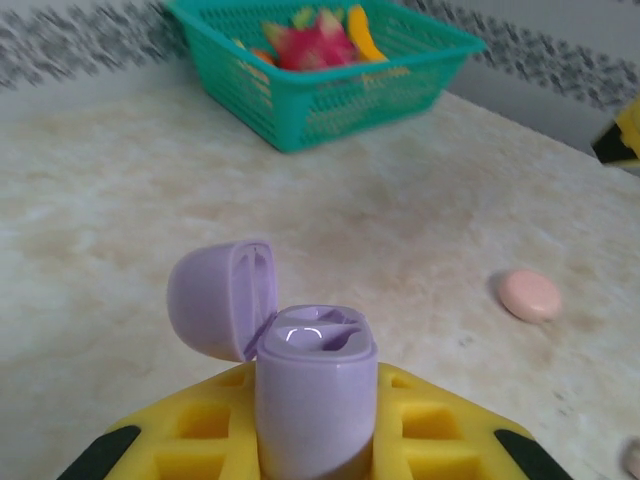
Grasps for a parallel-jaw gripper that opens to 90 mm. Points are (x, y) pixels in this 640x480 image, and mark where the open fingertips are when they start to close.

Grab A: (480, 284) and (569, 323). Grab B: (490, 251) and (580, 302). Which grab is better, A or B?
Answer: A

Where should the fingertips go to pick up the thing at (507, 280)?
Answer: [[489, 276], [564, 327]]

